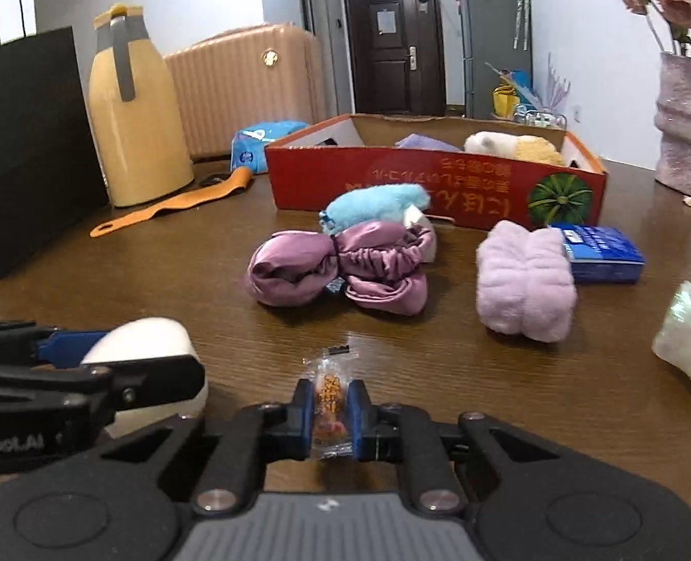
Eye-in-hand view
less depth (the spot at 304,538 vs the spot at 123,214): spot at 304,538
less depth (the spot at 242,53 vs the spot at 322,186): spot at 322,186
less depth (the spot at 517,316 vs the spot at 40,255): spot at 517,316
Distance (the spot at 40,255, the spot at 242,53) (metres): 0.451
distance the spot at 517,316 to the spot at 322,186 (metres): 0.242
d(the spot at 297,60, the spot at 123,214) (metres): 0.370
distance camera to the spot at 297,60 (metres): 0.553
